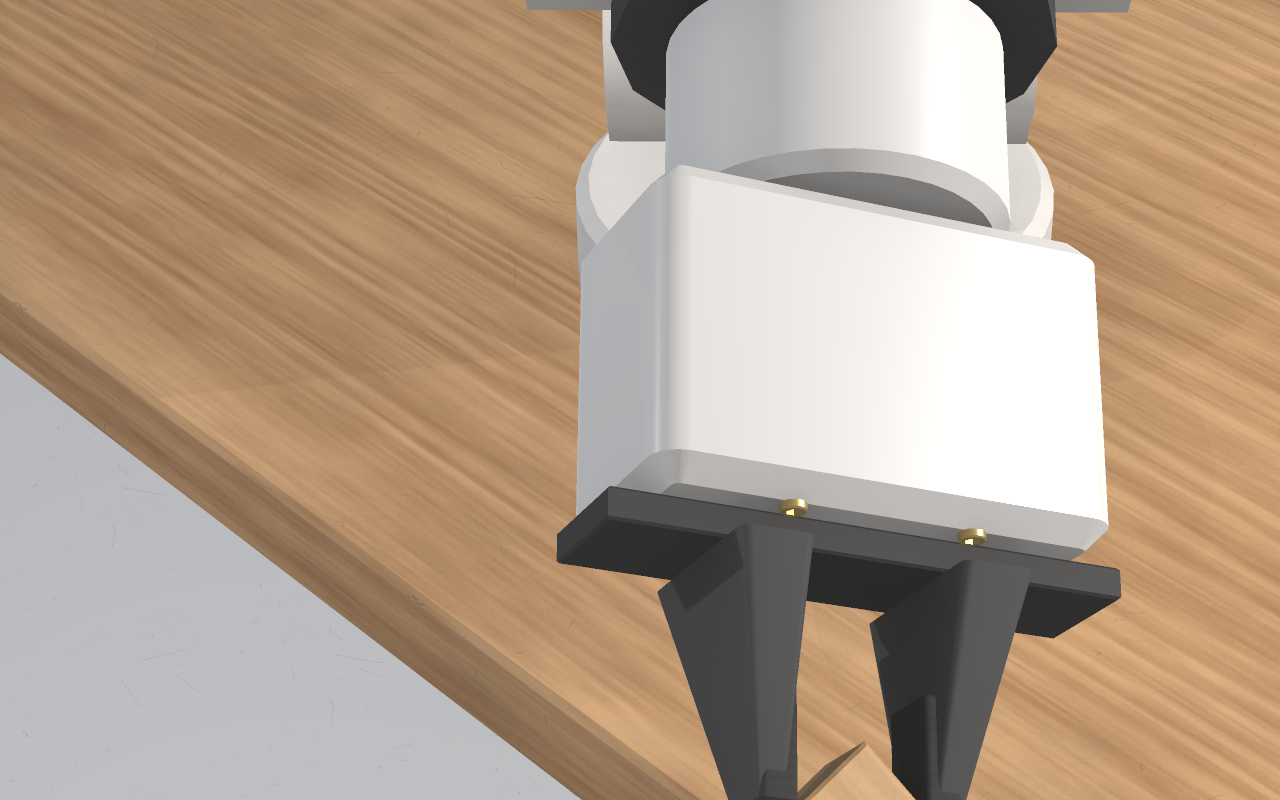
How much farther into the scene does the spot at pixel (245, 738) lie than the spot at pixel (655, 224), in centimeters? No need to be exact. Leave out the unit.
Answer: 139
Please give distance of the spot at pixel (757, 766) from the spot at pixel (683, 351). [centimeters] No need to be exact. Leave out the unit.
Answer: 7
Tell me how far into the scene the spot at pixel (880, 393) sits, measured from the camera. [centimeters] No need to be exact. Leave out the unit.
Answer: 51
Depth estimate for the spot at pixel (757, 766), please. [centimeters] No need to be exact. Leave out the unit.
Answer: 49
